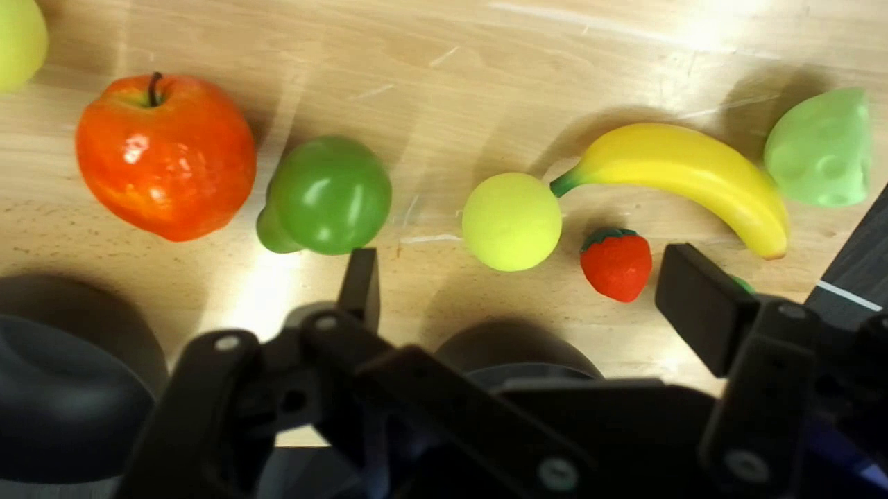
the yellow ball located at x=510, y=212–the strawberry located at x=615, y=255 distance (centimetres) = 9
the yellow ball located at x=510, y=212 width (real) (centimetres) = 6
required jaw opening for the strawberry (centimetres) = 4
